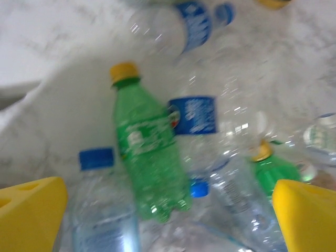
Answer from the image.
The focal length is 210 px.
How far is the green bottle at (149, 157) beyond where the jaws currently end, along the gripper axis? Answer: 81 mm
Estimate the left/right move needed to align the gripper with the green bottle at (149, 157). Answer: left: 18 mm
